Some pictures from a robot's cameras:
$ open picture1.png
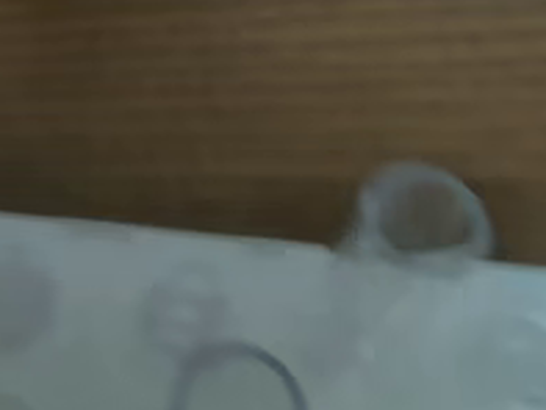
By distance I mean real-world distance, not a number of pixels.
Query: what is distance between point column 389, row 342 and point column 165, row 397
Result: approx. 4.1 centimeters
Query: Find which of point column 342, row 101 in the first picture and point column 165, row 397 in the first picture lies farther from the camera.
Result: point column 342, row 101 in the first picture
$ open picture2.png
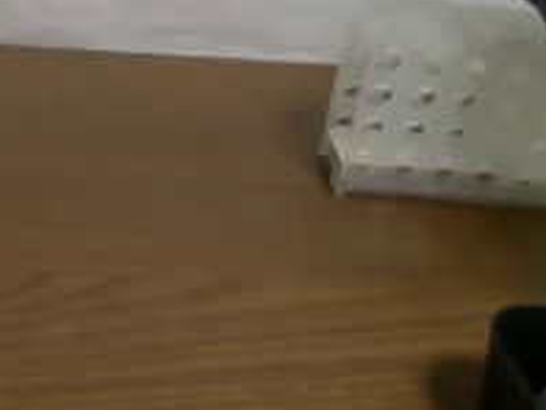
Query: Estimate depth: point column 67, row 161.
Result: approx. 48.5 centimeters
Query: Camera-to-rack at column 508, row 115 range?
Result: approx. 50.0 centimeters
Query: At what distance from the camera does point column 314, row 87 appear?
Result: approx. 62.3 centimeters
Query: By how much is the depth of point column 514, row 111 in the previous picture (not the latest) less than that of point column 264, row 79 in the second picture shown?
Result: 31.9 centimeters
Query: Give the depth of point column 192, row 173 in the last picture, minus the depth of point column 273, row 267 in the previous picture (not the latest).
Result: 32.9 centimeters
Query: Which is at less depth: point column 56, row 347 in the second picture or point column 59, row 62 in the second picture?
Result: point column 56, row 347 in the second picture
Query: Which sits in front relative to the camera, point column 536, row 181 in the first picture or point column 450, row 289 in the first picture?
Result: point column 450, row 289 in the first picture
